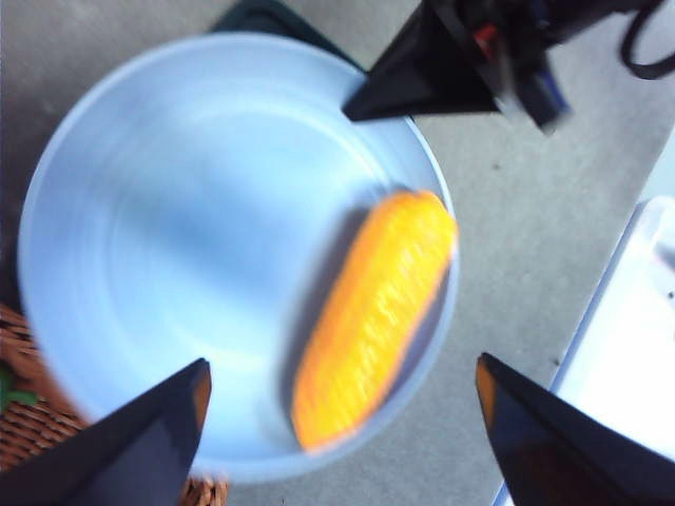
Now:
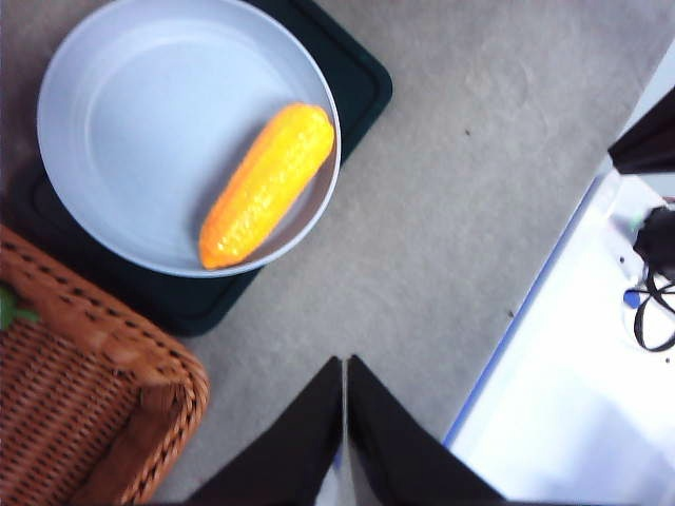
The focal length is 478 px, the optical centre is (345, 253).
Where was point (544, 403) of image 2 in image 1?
hidden
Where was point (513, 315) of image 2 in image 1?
[559, 362]
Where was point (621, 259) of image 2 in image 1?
[670, 295]
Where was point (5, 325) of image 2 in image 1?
[2, 408]
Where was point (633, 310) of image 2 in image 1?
out of view
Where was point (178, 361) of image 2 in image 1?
hidden
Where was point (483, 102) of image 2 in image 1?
[511, 134]
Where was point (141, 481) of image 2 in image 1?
out of view
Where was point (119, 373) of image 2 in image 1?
hidden
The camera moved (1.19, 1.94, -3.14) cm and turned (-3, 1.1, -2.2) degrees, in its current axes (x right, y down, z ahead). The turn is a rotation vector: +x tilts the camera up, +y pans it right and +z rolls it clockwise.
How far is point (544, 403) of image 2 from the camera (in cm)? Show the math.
In image 1: hidden, so can't triangulate
Depth by eye ≈ 42.0 cm
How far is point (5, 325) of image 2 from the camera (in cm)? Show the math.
In image 1: (2, 408)
Lens distortion: small
Without the rotation = (2, 408) rotated by (3, -1.1, 2.2) degrees = (-12, 369)
Shift in y = 369 - 325 = 44 px
Pixels from centre = 369 - 253 = 116 px
Depth = (focal length × move down - pixels from centre × move ahead) / shift = (478 × 1.94 - 116 × (-3.14)) / 44 = (927.32 - (-364.24)) / 44 = 1291.56 / 44 = 29.4 cm
